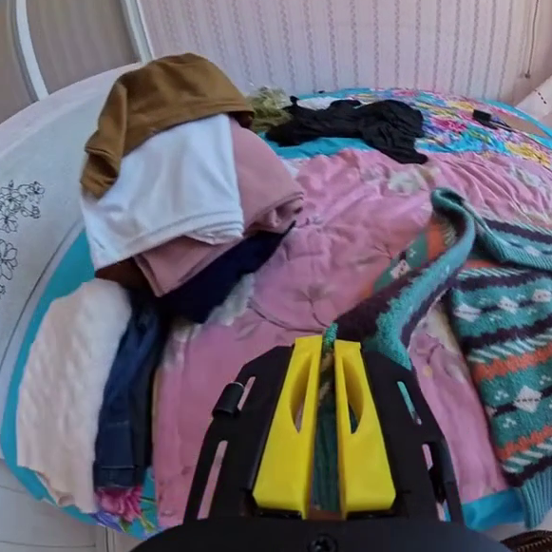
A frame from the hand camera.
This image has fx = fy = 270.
Depth of pixel (307, 290) from the viewer?
[A] 75.5 centimetres
[B] 39.4 centimetres
[C] 10.7 centimetres
[D] 20.6 centimetres
=> B
Depth of pixel (331, 177) from the viewer?
[A] 61.9 centimetres
[B] 35.7 centimetres
=> A
Depth of pixel (474, 352) from the viewer?
[A] 25.3 centimetres
[B] 53.2 centimetres
=> A
Depth of pixel (173, 309) from the viewer?
[A] 57.1 centimetres
[B] 37.6 centimetres
=> B
